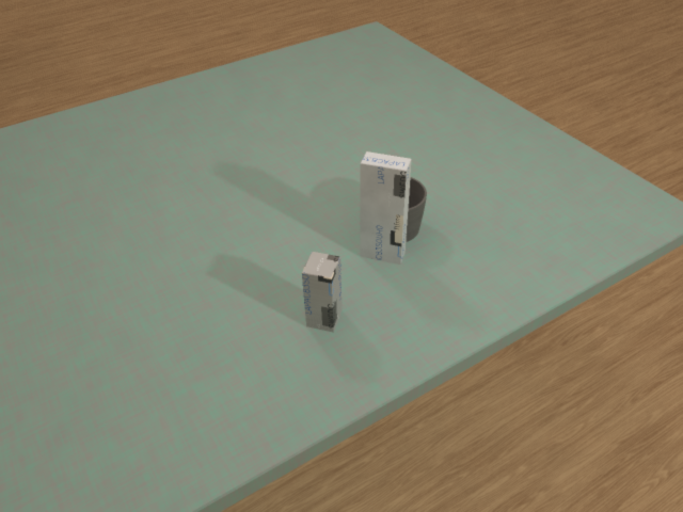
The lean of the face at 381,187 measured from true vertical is 0°.
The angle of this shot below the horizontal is 43°.
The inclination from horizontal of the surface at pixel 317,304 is 90°.
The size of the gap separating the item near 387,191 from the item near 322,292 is 10.9 centimeters.
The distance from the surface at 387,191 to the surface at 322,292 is 16.4 centimeters.
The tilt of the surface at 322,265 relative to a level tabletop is 0°.
